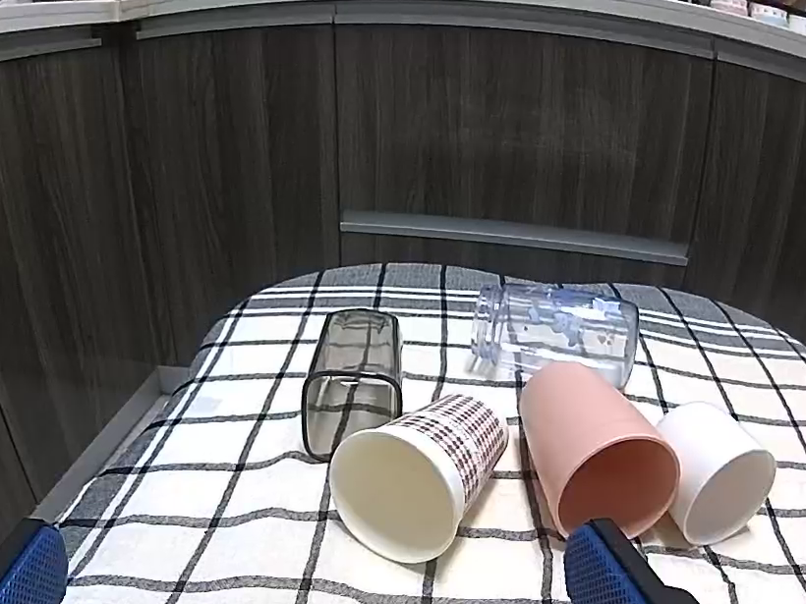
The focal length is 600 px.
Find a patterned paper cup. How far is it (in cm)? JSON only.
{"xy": [407, 481], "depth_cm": 27.8}
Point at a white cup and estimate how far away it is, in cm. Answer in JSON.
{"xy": [728, 476], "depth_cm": 25.9}
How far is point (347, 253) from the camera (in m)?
1.004
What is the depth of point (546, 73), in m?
0.771
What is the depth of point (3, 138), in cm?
69.8
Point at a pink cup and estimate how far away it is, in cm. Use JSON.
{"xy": [598, 446], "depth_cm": 26.7}
